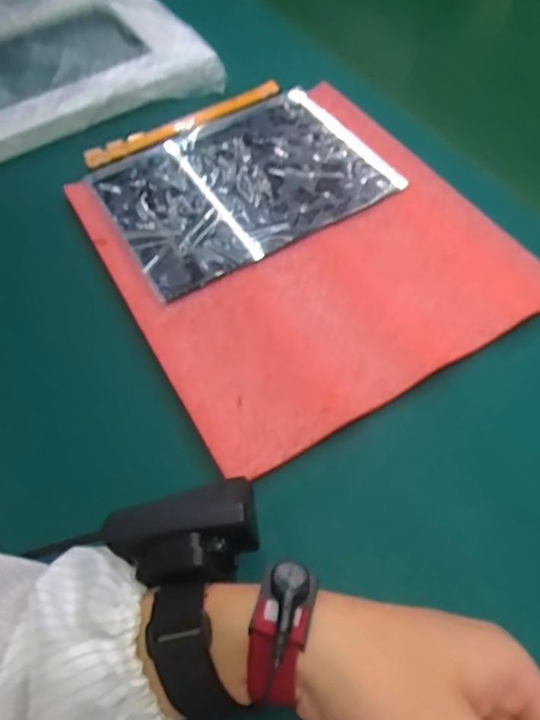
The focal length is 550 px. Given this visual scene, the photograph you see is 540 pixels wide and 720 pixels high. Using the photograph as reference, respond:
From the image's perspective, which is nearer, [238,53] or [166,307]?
[166,307]

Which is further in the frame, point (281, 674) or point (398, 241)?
point (398, 241)

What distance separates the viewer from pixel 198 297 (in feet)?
1.341

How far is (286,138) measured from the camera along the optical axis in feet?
1.660

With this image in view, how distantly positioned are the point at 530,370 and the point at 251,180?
0.273m

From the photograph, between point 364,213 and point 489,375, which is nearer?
point 489,375

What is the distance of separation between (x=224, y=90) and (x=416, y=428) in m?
0.424

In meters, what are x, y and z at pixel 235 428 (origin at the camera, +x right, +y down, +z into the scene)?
(-0.022, 0.042, 0.344)

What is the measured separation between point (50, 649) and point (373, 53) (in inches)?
41.14

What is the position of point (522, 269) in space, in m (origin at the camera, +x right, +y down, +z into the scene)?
(0.182, -0.065, 0.397)

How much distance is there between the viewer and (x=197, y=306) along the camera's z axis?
40.5cm

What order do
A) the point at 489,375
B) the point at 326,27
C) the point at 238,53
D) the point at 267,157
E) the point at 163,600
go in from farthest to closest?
the point at 326,27 > the point at 238,53 > the point at 267,157 > the point at 489,375 > the point at 163,600

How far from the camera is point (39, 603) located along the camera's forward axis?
0.229 metres

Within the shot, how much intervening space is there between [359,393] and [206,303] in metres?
0.131

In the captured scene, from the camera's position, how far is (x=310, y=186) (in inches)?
18.31

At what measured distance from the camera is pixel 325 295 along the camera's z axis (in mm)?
401

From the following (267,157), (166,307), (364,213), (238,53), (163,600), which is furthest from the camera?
(238,53)

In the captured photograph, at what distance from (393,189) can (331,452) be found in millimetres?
243

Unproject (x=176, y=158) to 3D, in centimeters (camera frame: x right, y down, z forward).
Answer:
(-8.6, -18.4, 50.6)

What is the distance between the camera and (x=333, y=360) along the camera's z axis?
1.212 feet

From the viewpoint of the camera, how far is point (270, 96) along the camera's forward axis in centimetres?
56.0

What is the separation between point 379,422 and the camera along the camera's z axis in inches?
13.54

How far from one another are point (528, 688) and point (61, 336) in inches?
16.60
